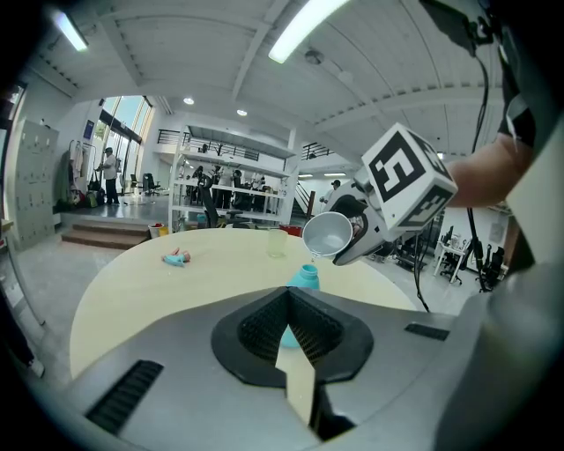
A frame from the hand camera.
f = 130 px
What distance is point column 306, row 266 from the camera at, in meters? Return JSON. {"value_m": 0.197}
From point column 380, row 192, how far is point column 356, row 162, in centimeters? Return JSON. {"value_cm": 468.4}
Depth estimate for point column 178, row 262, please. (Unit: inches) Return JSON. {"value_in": 12.4}
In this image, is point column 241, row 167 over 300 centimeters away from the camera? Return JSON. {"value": false}
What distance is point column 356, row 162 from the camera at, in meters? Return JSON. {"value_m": 3.764}
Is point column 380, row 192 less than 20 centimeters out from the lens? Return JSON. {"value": true}
